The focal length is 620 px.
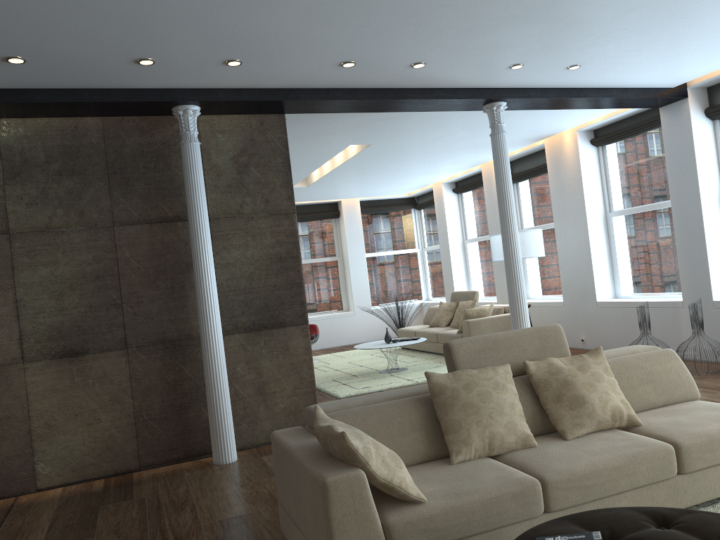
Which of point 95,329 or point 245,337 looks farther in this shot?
point 245,337

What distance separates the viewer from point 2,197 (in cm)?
481

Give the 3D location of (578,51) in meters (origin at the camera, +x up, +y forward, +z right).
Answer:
(1.79, 5.12, 1.79)

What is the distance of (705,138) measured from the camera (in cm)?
680

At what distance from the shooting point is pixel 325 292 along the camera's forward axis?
1310 cm

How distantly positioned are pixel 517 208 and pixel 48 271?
24.8ft

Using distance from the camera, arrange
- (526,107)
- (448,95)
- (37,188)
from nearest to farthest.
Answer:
1. (37,188)
2. (448,95)
3. (526,107)

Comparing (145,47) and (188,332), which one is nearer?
(145,47)

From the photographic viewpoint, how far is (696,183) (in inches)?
266

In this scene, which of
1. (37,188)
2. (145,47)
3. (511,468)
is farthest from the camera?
(37,188)

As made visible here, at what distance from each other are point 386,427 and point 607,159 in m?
6.60

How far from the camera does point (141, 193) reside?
5.17m

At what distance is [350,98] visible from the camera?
212 inches

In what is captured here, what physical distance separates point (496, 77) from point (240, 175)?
2441 mm

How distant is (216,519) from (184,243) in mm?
2363

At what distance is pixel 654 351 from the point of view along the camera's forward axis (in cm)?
392

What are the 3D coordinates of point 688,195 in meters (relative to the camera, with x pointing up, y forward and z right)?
(0.83, 6.88, 3.62)

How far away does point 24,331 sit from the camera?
15.8 feet

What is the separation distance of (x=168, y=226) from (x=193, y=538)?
2628mm

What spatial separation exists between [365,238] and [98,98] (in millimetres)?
9082

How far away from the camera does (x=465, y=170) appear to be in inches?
425

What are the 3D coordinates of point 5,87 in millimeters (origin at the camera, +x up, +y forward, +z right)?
(1304, 4455, -2535)

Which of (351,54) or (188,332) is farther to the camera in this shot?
(188,332)
